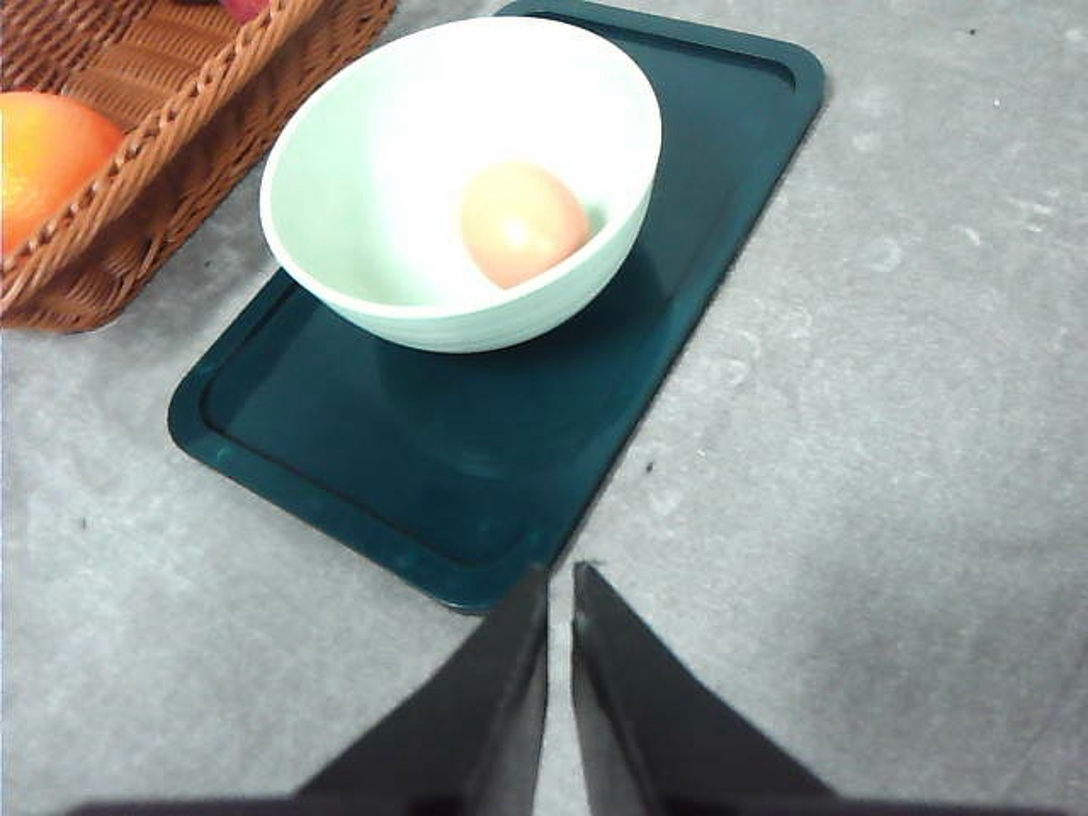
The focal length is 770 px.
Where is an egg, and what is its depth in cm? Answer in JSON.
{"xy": [522, 220], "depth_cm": 26.3}
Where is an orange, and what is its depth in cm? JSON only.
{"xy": [58, 140], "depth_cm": 29.2}
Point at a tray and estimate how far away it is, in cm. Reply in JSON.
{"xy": [454, 468], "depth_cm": 26.2}
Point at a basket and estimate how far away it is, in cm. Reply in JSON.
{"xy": [201, 89], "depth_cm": 29.0}
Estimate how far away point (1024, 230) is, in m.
0.27
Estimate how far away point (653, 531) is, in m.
0.24
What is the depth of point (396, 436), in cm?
27.2
